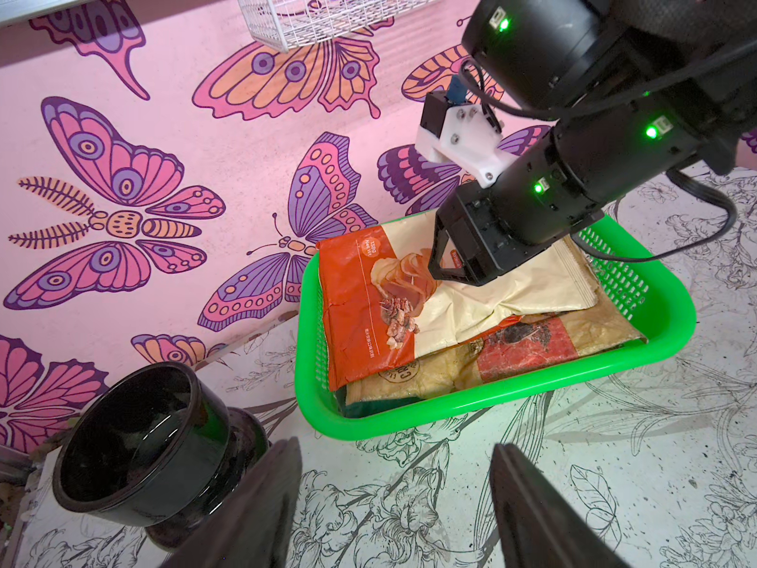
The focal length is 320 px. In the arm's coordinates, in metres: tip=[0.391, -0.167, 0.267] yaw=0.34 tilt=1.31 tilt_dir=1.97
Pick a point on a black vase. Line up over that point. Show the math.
Black vase: at (151, 483)
Spot straight below the gripper: below the picture
Error right in the picture: about -0.167 m
Error up in the picture: about 0.027 m
Picture right, in the arm's axes = (cos(yaw), sin(yaw)) = (cos(0.34), sin(0.34)) = (0.943, 0.333)
Picture up, in the arm's axes = (-sin(yaw), cos(yaw)) = (-0.333, 0.943)
Move = error right * picture right + error up * picture up = -0.167 * (0.943, 0.333) + 0.027 * (-0.333, 0.943) = (-0.166, -0.030) m
Goal = tip + move = (0.391, -0.167) + (-0.166, -0.030) = (0.225, -0.197) m
Distance to move = sqrt((-0.166)^2 + (-0.030)^2) = 0.169 m
Lined up before moving (within 0.02 m)? 0.169 >= 0.02, so no
